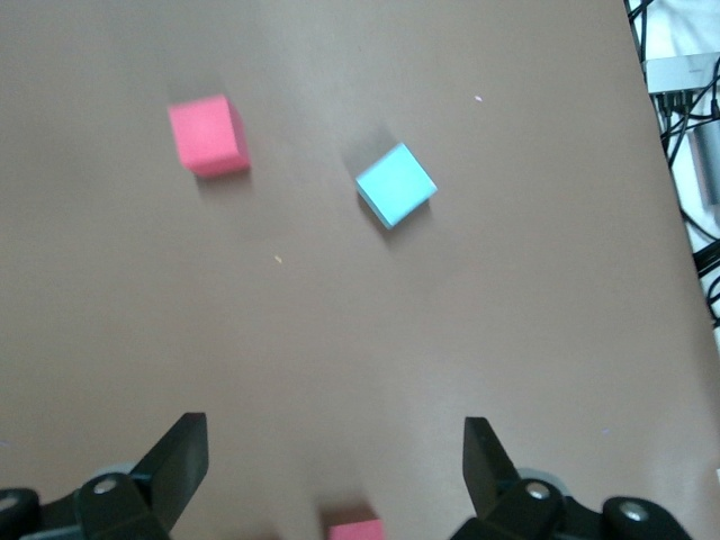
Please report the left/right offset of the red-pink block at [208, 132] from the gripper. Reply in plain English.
Roughly 14.6 cm to the left for the red-pink block at [208, 132].
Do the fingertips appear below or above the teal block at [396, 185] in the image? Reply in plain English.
The fingertips appear below the teal block at [396, 185] in the image.
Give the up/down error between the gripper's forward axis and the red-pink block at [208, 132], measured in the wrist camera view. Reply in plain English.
18.1 cm up in the wrist view.
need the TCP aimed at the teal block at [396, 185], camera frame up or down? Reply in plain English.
Go up to aim at the teal block at [396, 185].
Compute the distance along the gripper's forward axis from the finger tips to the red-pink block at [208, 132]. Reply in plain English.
28.9 cm.
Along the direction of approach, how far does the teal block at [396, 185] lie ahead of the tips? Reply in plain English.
That'd be 29.2 cm.
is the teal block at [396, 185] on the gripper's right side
yes
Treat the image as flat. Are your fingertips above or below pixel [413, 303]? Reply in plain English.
In the image, the fingertips are below pixel [413, 303].
